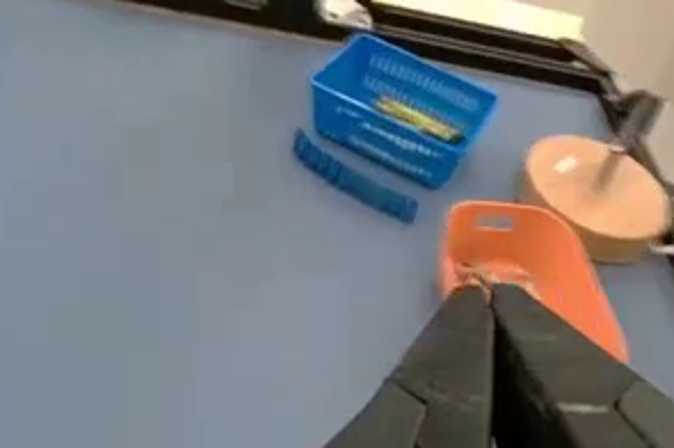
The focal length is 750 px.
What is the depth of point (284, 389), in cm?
47.2
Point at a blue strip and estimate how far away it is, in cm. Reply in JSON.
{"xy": [350, 179], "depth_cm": 62.1}
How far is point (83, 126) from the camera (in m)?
0.595
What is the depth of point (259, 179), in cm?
60.7
